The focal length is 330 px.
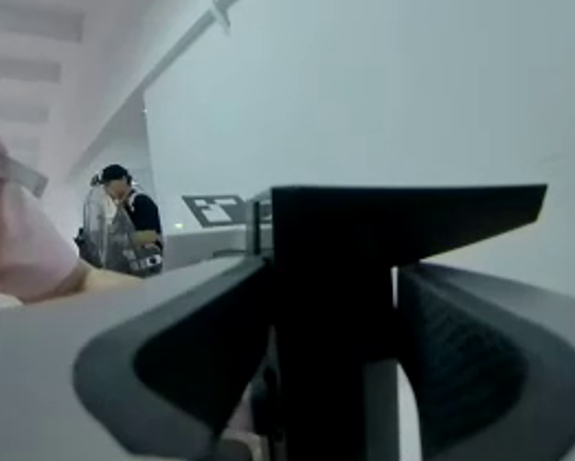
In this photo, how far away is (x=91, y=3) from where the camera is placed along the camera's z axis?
266.9cm

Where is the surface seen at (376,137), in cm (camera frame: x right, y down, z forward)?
(26.7, -26.8, 94.5)

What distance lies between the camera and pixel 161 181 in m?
2.00

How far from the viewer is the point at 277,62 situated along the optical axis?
1.15 m

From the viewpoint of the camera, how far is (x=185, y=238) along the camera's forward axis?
0.708ft

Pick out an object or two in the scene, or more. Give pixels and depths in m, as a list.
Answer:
- telephone [352,376]: 0.117 m

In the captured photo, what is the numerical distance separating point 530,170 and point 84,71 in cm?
387.9

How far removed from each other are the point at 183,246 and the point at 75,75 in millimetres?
4234

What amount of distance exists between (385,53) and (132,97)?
1974mm

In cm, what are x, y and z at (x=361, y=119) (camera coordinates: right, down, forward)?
(22.7, -33.2, 96.6)

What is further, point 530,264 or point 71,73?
point 71,73

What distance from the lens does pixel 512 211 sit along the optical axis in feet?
0.33

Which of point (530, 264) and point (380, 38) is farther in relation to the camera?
point (380, 38)

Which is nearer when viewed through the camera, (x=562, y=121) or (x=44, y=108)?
(x=562, y=121)

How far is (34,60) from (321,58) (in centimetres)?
415.3

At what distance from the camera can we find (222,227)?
229 millimetres

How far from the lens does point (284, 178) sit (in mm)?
1259

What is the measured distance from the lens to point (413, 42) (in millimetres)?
774
